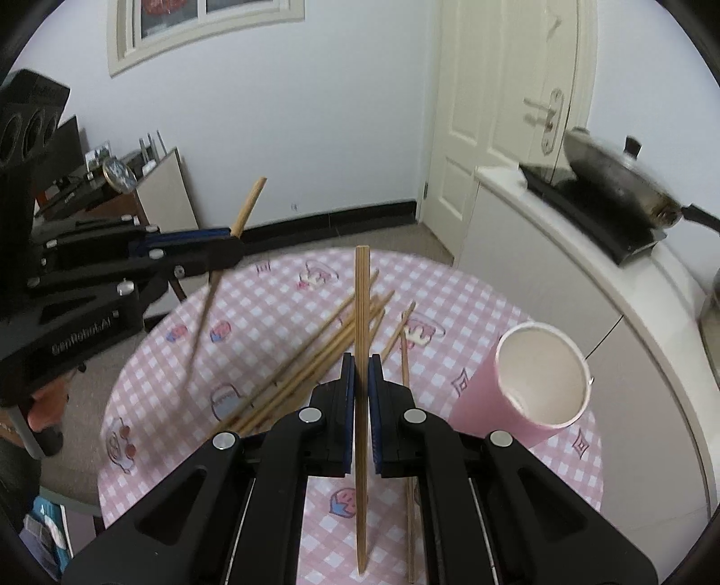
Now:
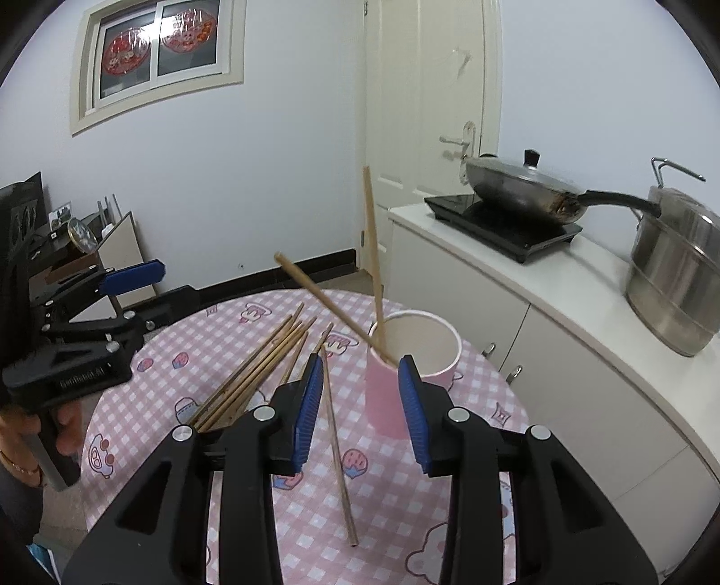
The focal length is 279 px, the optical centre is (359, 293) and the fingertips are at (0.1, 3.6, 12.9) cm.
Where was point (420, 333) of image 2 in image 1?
[542, 353]
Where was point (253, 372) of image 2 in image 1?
[314, 360]
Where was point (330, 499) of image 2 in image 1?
[395, 531]
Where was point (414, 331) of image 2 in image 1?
[536, 349]
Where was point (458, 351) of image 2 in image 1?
[585, 394]
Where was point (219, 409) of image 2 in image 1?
[270, 405]
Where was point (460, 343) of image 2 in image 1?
[586, 380]
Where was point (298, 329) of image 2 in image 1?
[372, 306]
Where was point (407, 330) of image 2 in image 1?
[529, 346]
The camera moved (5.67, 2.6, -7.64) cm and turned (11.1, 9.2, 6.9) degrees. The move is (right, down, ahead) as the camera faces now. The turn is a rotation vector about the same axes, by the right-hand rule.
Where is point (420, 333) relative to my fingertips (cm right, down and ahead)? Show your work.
Match in image 1: (542, 353)
Lens distortion: too large to triangulate
Depth by eye ≈ 26.5 cm
Right of the camera ≈ 6.0 cm
Down from the camera ≈ 3.9 cm
Offset = (right, down, depth) - fingertips = (6.0, 3.9, 26.5) - (0.1, 3.6, 12.9) = (5.9, 0.3, 13.6) cm
Is that point where the fingertips would close? no
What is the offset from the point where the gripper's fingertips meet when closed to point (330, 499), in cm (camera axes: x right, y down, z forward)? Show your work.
Match in image 1: (395, 531)
Lens distortion: too large to triangulate
Depth by eye ≈ 20.0 cm
Right of the camera ≈ -2.6 cm
Down from the camera ≈ 18.7 cm
Offset = (right, down, depth) - fingertips = (-2.6, 18.7, 20.0) - (0.1, 3.6, 12.9) = (-2.7, 15.1, 7.1) cm
Is that point where the fingertips would close? no
